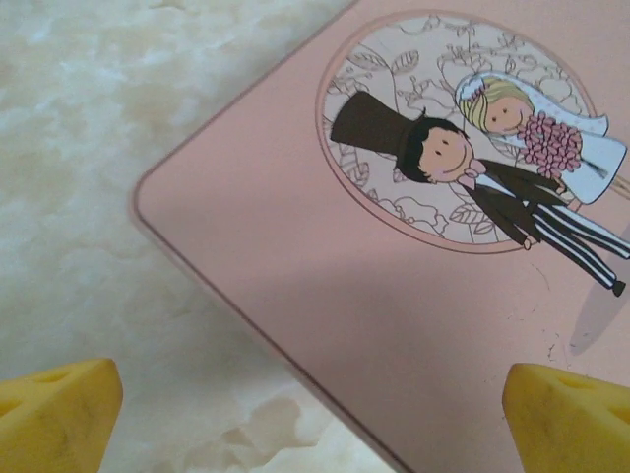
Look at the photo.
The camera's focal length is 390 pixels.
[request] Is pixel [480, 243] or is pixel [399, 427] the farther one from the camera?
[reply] pixel [480, 243]
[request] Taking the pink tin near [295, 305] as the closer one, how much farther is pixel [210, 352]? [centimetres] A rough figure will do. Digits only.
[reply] 8
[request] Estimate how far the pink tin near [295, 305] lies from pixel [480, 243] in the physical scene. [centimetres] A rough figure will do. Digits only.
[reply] 7
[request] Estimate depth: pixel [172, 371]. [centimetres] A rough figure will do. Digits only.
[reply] 20
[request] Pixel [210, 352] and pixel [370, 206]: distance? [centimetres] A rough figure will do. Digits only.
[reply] 12
